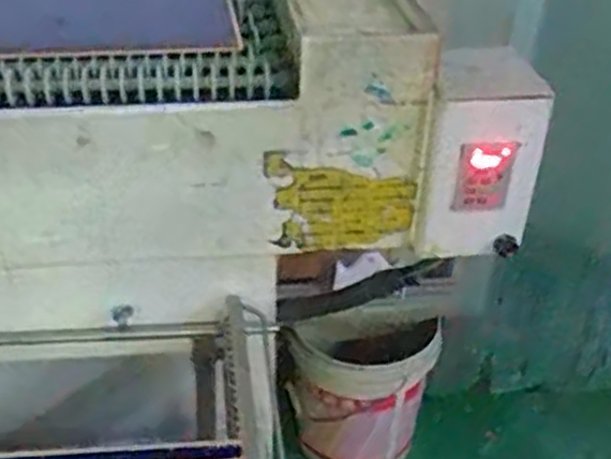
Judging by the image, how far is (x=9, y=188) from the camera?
0.86 m

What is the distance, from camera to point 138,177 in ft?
2.90

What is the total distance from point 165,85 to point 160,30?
38.5 centimetres

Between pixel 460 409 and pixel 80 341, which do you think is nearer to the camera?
pixel 80 341

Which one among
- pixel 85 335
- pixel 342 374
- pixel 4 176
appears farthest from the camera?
pixel 342 374

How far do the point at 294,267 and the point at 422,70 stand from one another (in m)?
0.83

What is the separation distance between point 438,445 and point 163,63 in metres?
1.26

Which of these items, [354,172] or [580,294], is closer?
[354,172]

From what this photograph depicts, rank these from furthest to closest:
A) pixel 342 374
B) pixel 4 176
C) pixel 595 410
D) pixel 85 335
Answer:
1. pixel 595 410
2. pixel 342 374
3. pixel 85 335
4. pixel 4 176

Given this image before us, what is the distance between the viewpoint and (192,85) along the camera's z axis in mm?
921

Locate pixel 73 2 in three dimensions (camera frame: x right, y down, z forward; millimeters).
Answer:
(-373, -364, 1304)

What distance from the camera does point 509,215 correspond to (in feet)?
3.06

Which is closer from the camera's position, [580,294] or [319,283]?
[319,283]

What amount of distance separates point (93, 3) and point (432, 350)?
2.928ft

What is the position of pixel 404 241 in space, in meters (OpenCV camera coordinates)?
(0.119, 0.015, 0.973)

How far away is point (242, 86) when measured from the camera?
3.087 feet

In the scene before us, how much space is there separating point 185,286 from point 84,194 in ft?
0.54

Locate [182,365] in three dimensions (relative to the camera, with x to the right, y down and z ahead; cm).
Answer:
(-15.7, 17.4, 102.8)

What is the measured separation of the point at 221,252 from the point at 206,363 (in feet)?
0.49

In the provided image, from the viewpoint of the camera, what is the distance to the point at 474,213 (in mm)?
933

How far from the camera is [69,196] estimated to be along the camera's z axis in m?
0.88

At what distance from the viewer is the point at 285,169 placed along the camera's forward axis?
89.5cm

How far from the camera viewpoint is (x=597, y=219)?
1790 millimetres
